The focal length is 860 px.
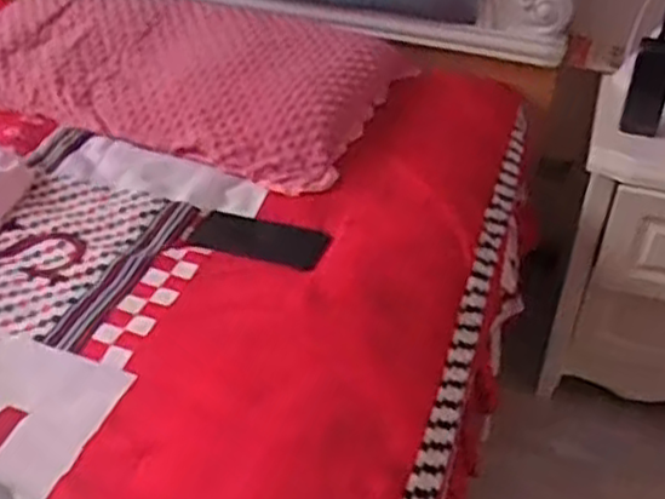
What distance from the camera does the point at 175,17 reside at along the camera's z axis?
4.624 feet

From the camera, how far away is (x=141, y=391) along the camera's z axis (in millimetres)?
856

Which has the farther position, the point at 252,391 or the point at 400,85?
the point at 400,85

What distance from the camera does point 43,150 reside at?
1209 mm

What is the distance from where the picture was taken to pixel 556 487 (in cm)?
143.0

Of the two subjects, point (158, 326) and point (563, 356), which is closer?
point (158, 326)

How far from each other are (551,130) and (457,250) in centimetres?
47.2

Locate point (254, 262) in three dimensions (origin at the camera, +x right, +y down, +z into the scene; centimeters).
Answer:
(-9.2, 1.5, 102.5)

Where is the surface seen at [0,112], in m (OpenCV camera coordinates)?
(-0.508, -0.210, 1.317)

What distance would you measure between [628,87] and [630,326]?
361 millimetres

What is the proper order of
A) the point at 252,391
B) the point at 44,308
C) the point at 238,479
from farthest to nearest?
the point at 44,308, the point at 252,391, the point at 238,479

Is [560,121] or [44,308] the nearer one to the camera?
[44,308]

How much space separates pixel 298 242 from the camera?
107.0cm

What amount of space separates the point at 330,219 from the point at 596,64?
597 millimetres

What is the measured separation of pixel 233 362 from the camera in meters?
0.899

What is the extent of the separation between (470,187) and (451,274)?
192mm

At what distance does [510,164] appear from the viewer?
127.0 centimetres

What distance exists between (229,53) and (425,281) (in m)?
0.514

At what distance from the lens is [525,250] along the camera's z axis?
1.485m

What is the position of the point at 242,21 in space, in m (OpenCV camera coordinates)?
(-0.144, -0.366, 1.382)

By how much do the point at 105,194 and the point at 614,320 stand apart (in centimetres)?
77.7

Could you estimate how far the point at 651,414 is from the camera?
1.414 metres

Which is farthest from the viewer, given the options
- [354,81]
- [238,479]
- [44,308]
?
[354,81]
